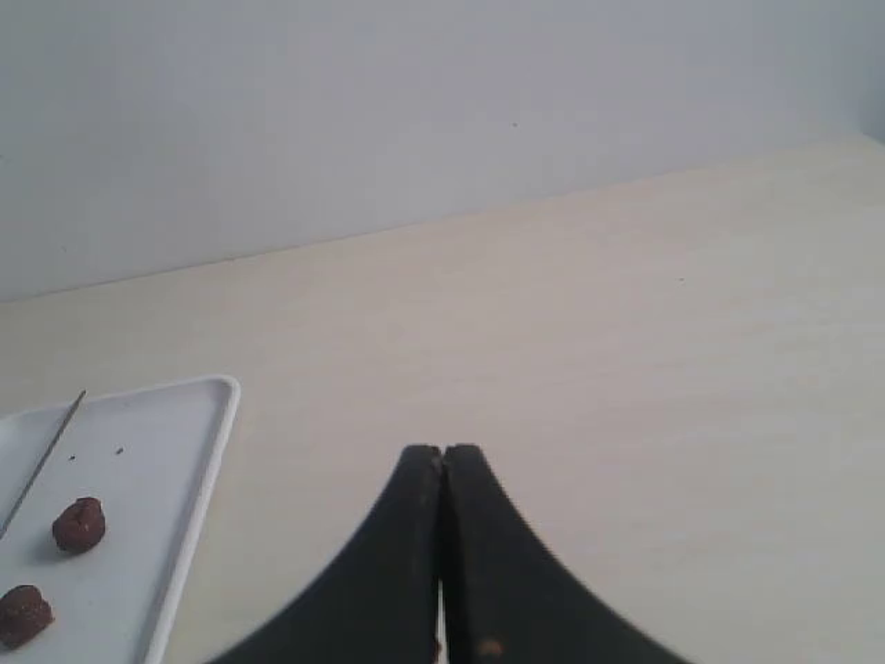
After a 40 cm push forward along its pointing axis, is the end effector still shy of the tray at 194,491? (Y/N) N
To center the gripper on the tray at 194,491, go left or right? It's left for the tray at 194,491.
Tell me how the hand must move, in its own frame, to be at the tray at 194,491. The gripper should go 14.3 cm to the left, 17.4 cm down and 24.3 cm forward.
